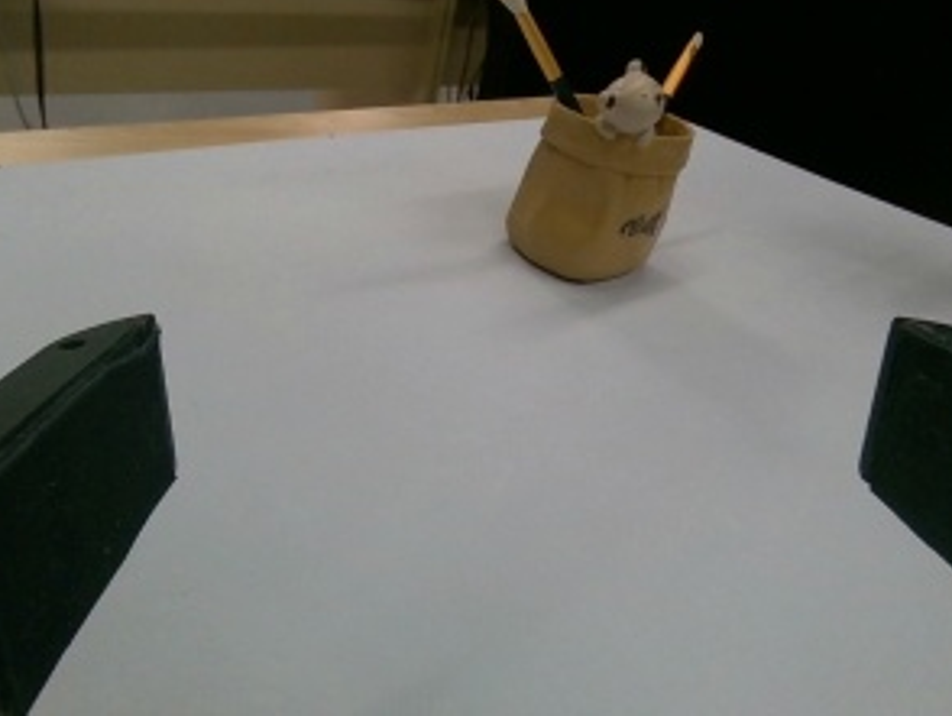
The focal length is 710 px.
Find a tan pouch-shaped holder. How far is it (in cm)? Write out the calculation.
Location: (594, 196)
Opposite edges: (562, 277), (618, 136)
Size in the image = sqrt((618 - 562)^2 + (277 - 136)^2) = 152 px
Actual size ≈ 7.3 cm
Depth = focal length * actual size / size in the image = 710 * 7.3 / 152 = 34.1 cm
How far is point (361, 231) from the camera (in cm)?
36.0
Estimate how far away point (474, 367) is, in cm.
27.8
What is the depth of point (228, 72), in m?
1.632
